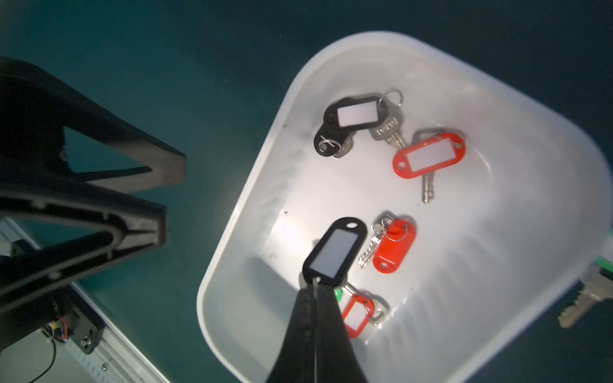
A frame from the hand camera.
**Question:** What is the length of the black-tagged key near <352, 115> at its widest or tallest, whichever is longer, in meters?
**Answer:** about 0.048 m

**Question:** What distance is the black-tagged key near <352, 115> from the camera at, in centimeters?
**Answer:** about 16.1 cm

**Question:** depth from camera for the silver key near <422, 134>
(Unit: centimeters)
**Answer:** about 15.8 cm

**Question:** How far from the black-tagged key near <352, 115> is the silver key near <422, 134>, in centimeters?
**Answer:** about 5.3 cm

